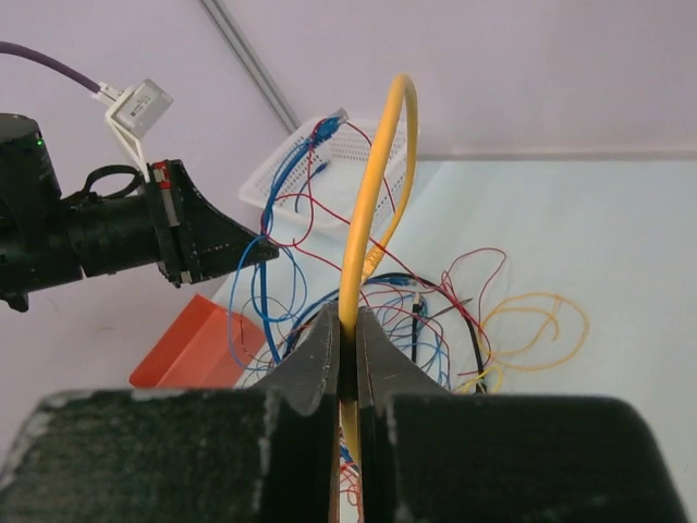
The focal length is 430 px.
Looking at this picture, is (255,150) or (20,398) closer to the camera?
(20,398)

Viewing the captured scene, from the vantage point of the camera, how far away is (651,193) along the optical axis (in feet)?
1.859

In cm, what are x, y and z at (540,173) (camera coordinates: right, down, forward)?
(30.1, -14.6, 68.1)

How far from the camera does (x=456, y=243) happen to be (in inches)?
26.45

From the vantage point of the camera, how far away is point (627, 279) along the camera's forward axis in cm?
50.9

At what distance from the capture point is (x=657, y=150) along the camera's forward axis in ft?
1.988

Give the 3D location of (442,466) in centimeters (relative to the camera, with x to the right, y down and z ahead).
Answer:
(0.6, 1.4, 3.0)

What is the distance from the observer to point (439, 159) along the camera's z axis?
0.847 meters

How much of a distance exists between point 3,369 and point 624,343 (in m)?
0.898

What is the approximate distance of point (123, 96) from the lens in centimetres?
30.7

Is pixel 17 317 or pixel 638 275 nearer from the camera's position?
pixel 638 275

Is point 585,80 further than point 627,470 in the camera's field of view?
Yes

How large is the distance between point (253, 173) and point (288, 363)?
2.907 ft

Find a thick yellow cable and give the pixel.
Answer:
(376, 184)

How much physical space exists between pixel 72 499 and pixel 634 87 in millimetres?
716

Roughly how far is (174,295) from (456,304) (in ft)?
1.926

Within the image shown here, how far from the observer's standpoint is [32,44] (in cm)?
64.7

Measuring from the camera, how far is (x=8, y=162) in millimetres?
250
